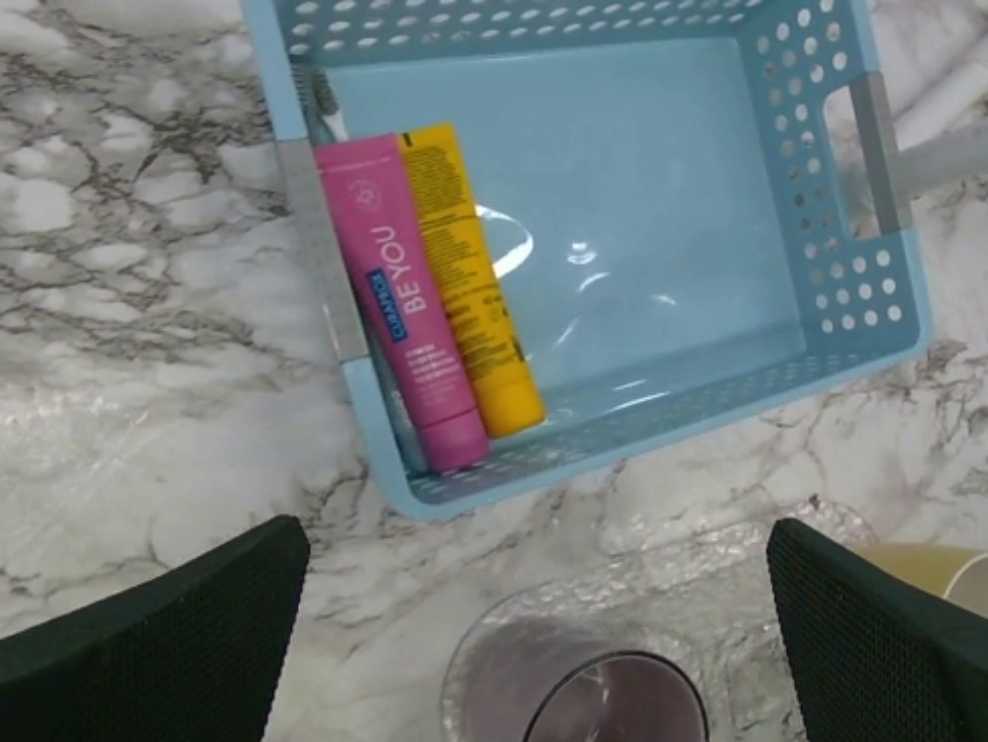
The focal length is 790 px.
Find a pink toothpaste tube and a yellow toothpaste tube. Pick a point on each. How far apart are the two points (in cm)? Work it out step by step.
Pink toothpaste tube: pixel (365, 174), depth ≈ 34.3 cm
Yellow toothpaste tube: pixel (509, 400), depth ≈ 36.4 cm
Gap in the image plane ≈ 11.5 cm
Depth gap = 36.4 - 34.3 = 2.1 cm
Total distance = sqrt(gap in the image plane^2 + depth gap^2) = sqrt(11.5^2 + 2.1^2) = 11.7 cm
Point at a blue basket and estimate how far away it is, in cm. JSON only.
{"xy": [634, 91], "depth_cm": 42.7}
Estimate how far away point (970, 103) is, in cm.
51.4
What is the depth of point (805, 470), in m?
0.479
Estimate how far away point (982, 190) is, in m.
0.551
